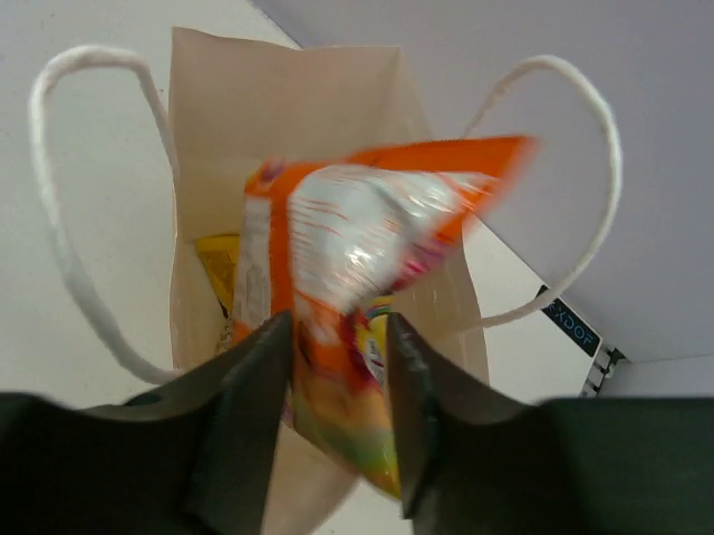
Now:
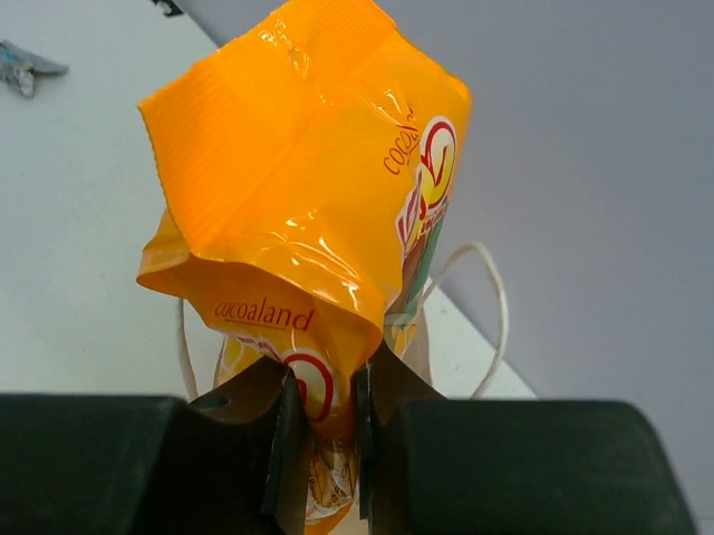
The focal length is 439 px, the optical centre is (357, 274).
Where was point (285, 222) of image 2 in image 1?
moved
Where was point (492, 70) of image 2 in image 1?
out of view
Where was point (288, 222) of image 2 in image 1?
moved
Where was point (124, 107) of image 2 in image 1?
out of view
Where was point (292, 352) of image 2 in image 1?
moved
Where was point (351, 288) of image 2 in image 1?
moved
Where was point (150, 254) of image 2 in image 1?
moved
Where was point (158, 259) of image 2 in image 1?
moved
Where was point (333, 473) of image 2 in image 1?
moved
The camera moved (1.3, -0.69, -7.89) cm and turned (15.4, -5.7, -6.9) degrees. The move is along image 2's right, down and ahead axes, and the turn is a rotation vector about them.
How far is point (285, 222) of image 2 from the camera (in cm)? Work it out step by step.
Match in image 1: it moved, so can't triangulate
Depth ≈ 9.2 cm
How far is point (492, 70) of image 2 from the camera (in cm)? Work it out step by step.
Match in image 1: out of view, so can't triangulate
Depth ≈ 43.2 cm
